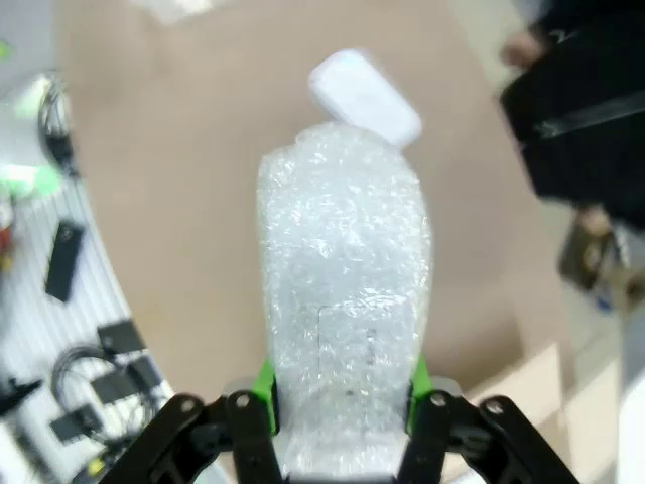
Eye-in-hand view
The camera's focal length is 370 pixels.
Q1. which one is more distant the surface at [28, 133] or the surface at [356, 143]
A1. the surface at [28, 133]

Q2. distance camera the surface at [547, 327]
Give it in cm.
A2. 50.1 cm

Q3. What distance separates the surface at [173, 422] from the camera in cm?
A3. 8.9 cm

